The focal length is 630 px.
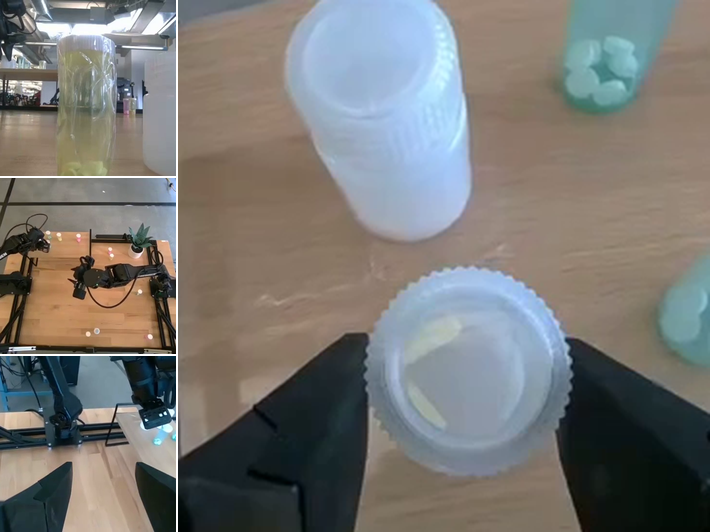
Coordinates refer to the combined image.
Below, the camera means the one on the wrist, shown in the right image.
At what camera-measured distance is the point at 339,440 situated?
7.3cm

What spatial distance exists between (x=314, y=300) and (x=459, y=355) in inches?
3.00

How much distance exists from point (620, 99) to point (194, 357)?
0.13 metres

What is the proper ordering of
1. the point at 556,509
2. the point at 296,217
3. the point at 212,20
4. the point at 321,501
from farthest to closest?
the point at 212,20 → the point at 296,217 → the point at 556,509 → the point at 321,501

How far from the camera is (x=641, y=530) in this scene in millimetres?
72

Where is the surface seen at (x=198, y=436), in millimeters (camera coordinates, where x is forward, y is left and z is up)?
(155, 62, -43)

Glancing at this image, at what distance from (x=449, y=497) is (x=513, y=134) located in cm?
9.4

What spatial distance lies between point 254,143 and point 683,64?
12.0 centimetres

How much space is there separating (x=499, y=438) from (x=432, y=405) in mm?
11

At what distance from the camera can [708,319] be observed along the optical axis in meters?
0.14

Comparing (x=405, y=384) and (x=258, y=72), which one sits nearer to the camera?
(x=405, y=384)

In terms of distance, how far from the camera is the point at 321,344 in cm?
15.9

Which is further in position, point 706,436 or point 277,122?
point 277,122

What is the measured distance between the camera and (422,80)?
0.11 meters

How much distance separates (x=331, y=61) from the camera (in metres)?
0.11

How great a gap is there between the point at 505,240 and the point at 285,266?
59mm

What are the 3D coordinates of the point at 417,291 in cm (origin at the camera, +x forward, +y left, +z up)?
(9.9, 0.4, -0.4)

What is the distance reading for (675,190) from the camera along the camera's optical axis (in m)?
0.16

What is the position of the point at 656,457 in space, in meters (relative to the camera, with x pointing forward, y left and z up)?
(0.067, -0.022, -0.020)

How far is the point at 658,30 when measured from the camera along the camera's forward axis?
0.15 meters

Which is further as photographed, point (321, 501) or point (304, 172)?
point (304, 172)

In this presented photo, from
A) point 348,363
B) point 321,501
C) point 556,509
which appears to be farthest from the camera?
point 556,509

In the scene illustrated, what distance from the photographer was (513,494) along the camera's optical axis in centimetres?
14.6
